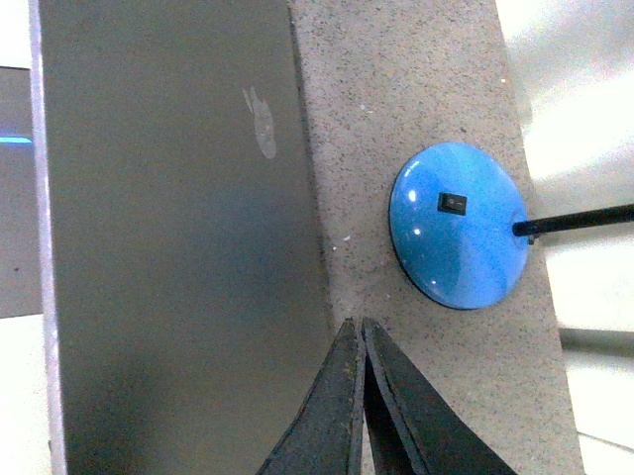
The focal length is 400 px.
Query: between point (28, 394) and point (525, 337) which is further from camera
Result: Point (525, 337)
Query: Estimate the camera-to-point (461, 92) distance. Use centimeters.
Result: Roughly 36.2 centimeters
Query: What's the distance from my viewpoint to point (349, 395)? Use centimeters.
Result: Roughly 7.1 centimeters
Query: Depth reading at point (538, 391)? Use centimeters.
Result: Roughly 34.2 centimeters
